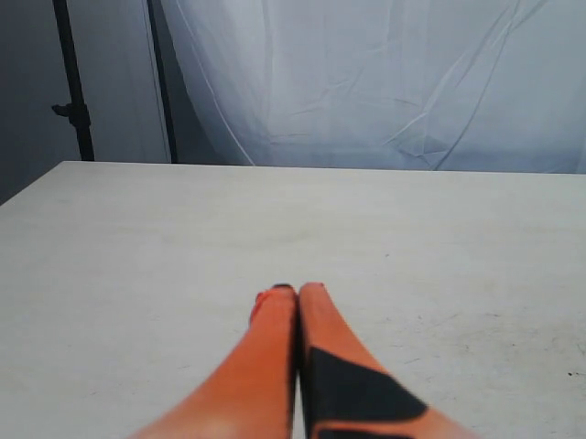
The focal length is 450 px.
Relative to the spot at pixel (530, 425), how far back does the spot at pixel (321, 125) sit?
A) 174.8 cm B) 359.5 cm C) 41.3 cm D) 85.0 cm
C
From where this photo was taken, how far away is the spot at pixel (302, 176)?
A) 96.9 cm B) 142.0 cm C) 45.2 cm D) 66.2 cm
D
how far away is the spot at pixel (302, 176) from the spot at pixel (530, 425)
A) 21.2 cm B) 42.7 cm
B
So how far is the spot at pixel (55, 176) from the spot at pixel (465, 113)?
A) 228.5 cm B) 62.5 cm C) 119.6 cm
B
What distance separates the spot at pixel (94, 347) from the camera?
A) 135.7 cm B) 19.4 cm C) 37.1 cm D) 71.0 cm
C
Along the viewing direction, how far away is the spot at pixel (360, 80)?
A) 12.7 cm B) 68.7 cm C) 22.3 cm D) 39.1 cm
B
